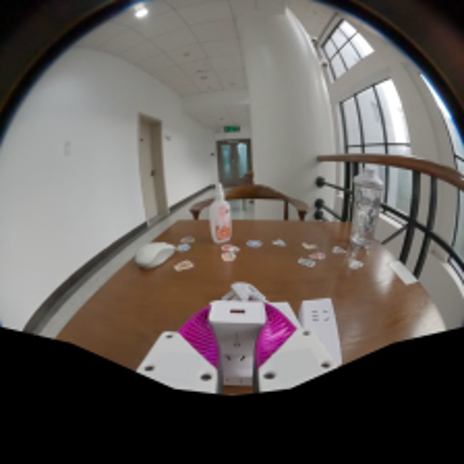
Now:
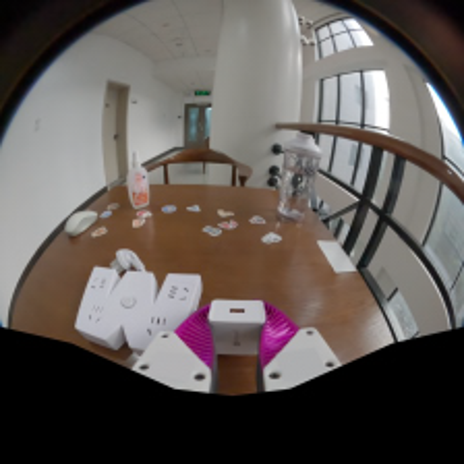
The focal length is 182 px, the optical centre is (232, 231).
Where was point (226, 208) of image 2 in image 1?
[309, 241]
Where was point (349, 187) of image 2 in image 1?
[396, 212]
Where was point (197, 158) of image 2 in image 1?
[252, 195]
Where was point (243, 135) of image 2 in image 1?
[288, 170]
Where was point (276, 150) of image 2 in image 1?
[320, 183]
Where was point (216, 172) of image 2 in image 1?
[264, 208]
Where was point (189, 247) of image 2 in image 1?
[294, 278]
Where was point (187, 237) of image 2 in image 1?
[287, 269]
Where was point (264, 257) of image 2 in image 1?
[357, 281]
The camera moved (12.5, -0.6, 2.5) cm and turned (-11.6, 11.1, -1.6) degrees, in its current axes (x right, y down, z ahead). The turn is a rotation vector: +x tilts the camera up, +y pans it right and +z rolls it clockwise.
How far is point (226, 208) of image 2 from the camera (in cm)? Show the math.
Match in image 1: (309, 241)
Lens distortion: too large to triangulate
Depth ≈ 46.2 cm
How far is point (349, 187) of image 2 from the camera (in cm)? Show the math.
Match in image 1: (396, 212)
Lens distortion: too large to triangulate
Depth ≈ 52.9 cm
